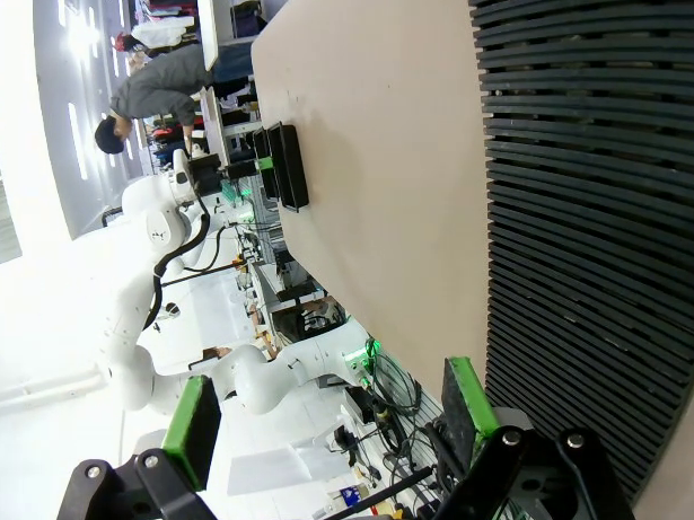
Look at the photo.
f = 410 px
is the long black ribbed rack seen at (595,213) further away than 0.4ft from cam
Yes.
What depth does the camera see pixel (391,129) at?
1.4ft.
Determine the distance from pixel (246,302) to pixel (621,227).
9.1ft.
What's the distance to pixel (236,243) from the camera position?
10.0ft.
